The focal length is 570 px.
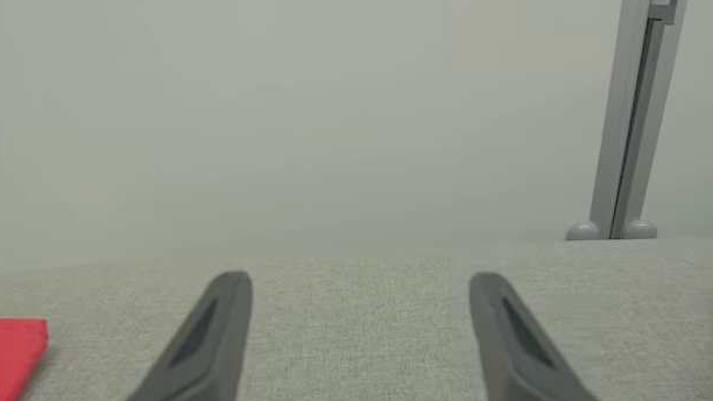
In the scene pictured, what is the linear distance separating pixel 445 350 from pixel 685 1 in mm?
517

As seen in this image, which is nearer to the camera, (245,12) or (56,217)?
(245,12)

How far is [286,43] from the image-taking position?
24.95 inches

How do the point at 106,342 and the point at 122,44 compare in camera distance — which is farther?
the point at 122,44

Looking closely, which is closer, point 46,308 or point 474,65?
point 46,308

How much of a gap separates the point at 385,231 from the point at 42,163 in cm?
42.4

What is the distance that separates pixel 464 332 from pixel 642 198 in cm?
49.0

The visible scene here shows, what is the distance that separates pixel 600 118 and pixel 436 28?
0.703 feet

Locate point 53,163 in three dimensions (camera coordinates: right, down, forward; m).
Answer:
(-0.365, -0.043, 0.703)

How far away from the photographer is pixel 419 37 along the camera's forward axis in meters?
0.625

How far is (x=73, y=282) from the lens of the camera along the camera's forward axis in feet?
1.330

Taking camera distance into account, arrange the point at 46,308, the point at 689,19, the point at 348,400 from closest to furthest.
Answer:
the point at 348,400 < the point at 46,308 < the point at 689,19

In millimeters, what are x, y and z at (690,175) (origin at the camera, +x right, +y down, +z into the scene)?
(402, -30, 673)

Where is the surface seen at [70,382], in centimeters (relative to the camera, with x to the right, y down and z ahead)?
(-14.6, 9.3, 28.8)

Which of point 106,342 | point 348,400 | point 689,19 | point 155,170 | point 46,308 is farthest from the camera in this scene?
point 155,170

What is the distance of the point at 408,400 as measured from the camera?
0.253 m

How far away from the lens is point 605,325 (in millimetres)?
296

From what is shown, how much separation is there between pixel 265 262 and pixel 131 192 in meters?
0.382

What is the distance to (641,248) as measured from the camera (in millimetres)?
386

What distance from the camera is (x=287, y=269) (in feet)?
1.273

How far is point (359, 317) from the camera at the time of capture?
32.3 cm

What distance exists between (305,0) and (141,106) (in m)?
0.224

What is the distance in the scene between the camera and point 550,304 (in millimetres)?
321
